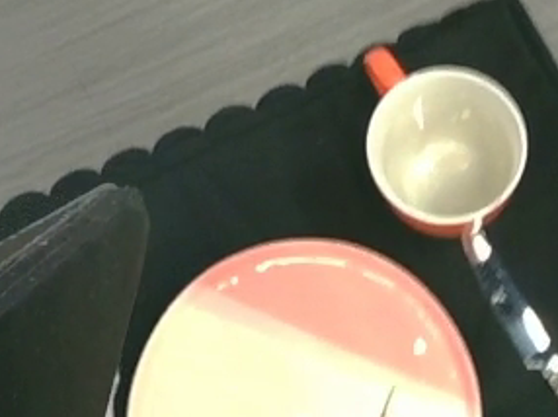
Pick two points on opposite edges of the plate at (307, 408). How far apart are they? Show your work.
Real size ≈ 20.9 cm
Edges: (129, 406), (480, 406)
Size in pixels = 480 − 129 = 351 px
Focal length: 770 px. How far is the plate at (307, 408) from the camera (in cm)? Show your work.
Depth = focal length × real size / size in pixels = 770 × 20.9 / 351 = 45.8 cm
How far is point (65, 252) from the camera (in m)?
0.110
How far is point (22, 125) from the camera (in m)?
0.533
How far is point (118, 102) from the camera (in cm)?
53.3
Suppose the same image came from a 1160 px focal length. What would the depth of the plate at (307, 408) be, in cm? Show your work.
Depth = focal length × real size / size in pixels = 1160 × 20.9 / 351 = 69.1 cm
